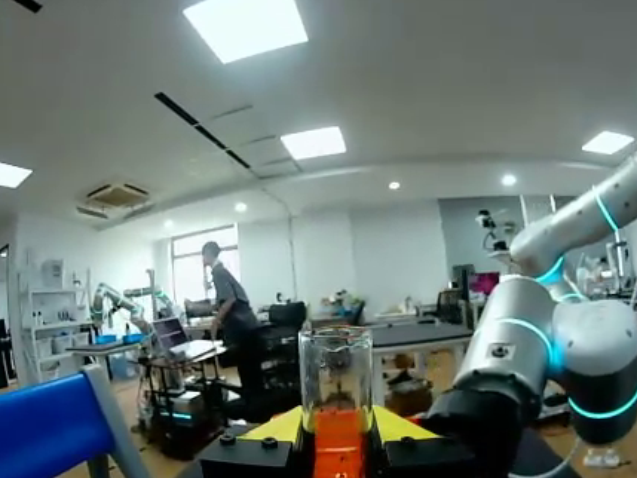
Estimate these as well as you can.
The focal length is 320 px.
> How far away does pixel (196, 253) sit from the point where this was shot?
That's 5816 mm.
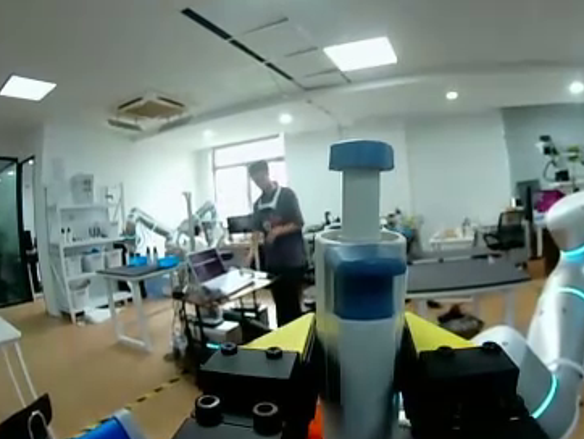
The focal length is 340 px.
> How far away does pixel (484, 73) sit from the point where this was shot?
That's 3055 mm.
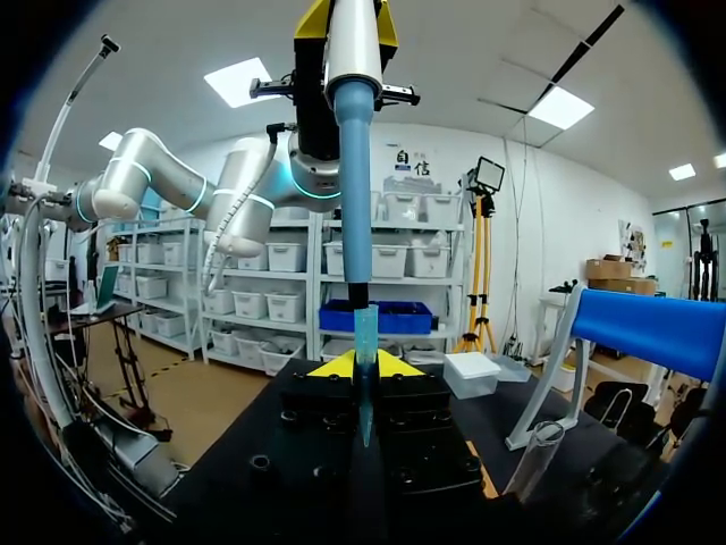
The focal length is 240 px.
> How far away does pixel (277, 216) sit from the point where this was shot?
That's 1847 mm.
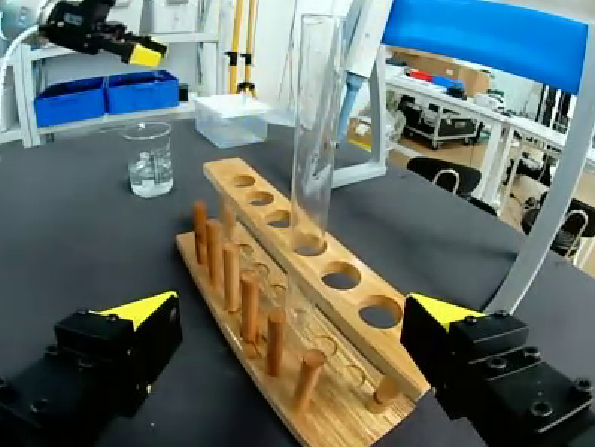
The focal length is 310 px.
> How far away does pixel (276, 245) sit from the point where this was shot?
That's 184 mm.
